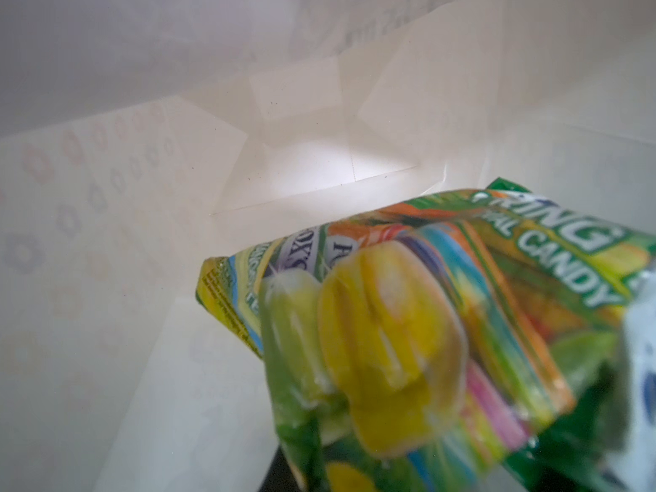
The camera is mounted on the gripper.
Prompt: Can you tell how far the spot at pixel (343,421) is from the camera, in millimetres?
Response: The spot at pixel (343,421) sits about 59 millimetres away.

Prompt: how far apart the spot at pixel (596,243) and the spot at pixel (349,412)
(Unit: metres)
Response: Roughly 0.062 metres in a straight line.

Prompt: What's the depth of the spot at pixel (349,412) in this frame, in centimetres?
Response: Looks like 6.0 centimetres.

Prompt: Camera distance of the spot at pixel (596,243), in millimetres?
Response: Approximately 59 millimetres.

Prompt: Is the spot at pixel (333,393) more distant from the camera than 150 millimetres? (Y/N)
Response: N

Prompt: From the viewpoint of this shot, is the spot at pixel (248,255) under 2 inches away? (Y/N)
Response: N

